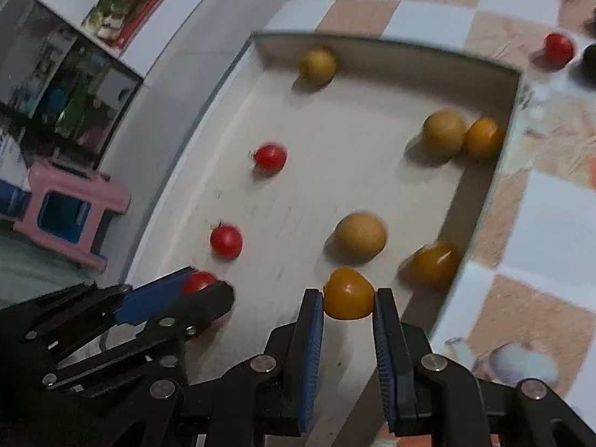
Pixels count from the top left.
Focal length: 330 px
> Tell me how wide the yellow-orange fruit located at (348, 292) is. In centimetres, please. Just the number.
1.8
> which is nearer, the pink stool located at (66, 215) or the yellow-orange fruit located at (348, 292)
yellow-orange fruit
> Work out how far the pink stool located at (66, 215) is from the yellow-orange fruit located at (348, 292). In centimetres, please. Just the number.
152.9
